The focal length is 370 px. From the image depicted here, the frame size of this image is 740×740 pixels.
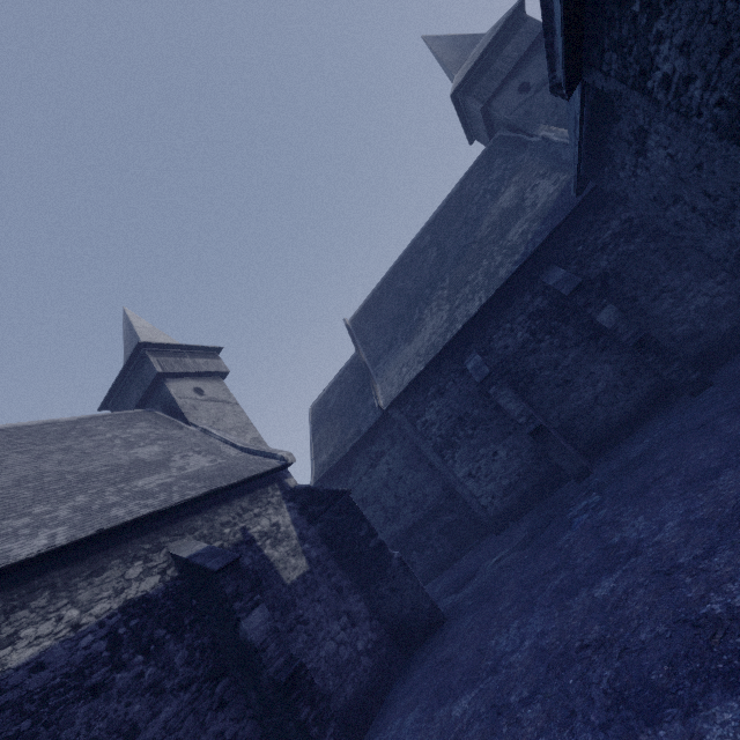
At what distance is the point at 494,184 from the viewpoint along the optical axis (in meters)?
17.1

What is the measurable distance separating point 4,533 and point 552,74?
47.1 ft

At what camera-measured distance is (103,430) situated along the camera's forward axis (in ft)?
43.3

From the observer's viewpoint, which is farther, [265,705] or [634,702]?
[265,705]

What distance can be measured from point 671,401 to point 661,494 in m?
6.29

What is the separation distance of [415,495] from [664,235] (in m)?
13.9

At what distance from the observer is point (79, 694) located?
6.27 metres

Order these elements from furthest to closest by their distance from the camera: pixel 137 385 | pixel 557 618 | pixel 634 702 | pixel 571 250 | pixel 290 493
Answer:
1. pixel 137 385
2. pixel 571 250
3. pixel 290 493
4. pixel 557 618
5. pixel 634 702

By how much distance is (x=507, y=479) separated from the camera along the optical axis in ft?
48.6

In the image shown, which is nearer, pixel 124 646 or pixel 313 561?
pixel 124 646

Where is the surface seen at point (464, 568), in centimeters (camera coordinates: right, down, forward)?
(374, 788, 1470)

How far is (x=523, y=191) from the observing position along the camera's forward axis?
1562cm

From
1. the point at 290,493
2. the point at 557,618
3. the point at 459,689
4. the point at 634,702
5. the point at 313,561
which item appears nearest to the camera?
the point at 634,702

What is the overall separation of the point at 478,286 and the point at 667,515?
1063 centimetres

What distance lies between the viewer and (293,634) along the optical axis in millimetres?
9266

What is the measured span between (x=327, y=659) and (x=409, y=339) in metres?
12.5

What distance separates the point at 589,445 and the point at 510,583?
20.7 feet

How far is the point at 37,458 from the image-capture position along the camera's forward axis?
10586mm

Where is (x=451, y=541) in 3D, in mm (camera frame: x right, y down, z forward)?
(3769, 7940, 17109)

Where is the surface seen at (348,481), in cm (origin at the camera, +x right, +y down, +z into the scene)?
(-110, 576, 1911)

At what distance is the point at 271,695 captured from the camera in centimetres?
735

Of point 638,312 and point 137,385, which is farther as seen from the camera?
point 137,385

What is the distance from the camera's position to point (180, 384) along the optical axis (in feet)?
54.4
